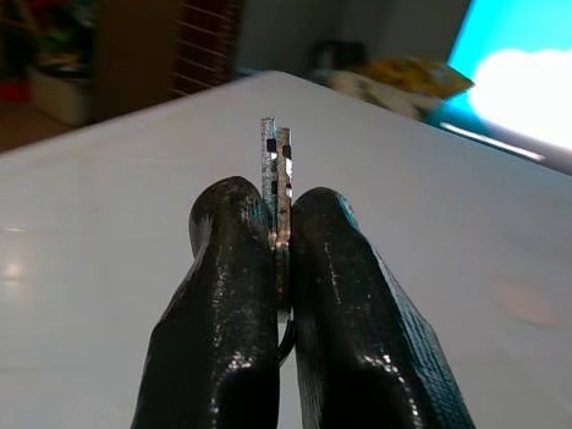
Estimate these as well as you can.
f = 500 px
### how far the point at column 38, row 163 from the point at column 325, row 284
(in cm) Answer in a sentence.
The distance is about 40.3 centimetres.

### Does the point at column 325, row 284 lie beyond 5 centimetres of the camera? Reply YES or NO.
YES

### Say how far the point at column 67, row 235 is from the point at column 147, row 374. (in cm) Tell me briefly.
Around 29.5 centimetres, point to point.

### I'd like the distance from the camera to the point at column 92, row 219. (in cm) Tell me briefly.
Somewhere near 34.8 centimetres.

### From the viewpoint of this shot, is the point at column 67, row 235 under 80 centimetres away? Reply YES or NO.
YES

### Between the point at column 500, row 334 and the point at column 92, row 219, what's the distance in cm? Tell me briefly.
Around 28.6 centimetres, point to point.

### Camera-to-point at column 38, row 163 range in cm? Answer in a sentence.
I'd say 40.5 centimetres.

